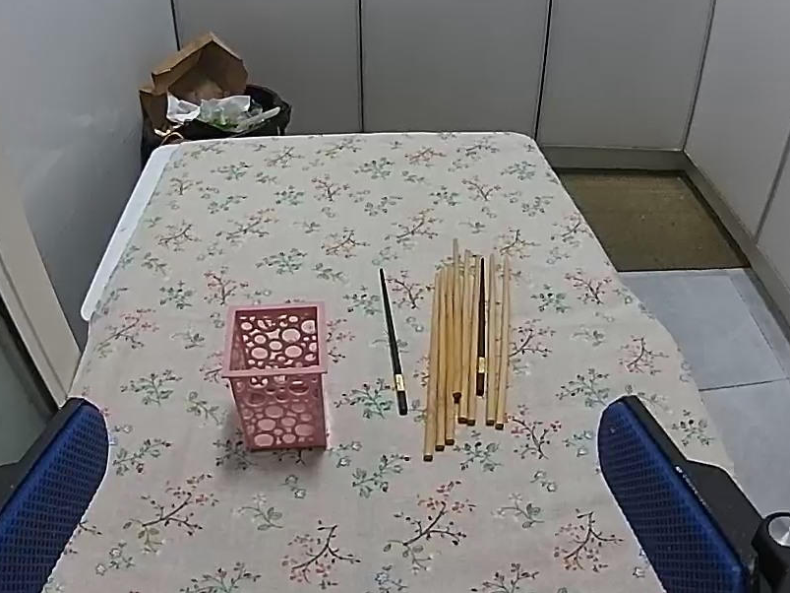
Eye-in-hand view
- the pink lattice holder broader than 1 in
(Y/N)
= Y
- Which would the camera see as farther away: the pink lattice holder or the black chopstick at pixel column 381, row 271?
= black chopstick
